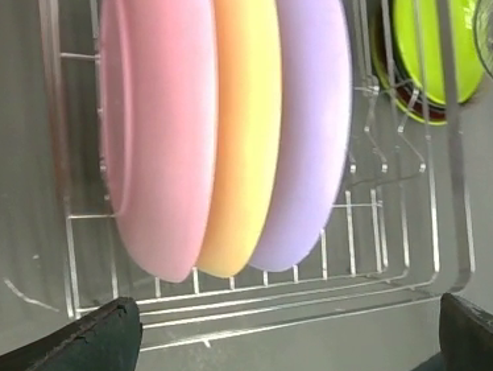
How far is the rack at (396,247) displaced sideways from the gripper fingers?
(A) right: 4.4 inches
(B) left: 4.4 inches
A
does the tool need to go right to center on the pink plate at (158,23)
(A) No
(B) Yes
A
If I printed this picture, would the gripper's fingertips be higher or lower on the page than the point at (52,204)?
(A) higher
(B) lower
B
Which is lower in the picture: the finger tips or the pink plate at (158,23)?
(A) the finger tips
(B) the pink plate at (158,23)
A
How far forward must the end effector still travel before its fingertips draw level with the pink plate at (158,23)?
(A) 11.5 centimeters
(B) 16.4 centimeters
A
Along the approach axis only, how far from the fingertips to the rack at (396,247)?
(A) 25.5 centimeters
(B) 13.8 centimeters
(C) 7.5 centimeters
A
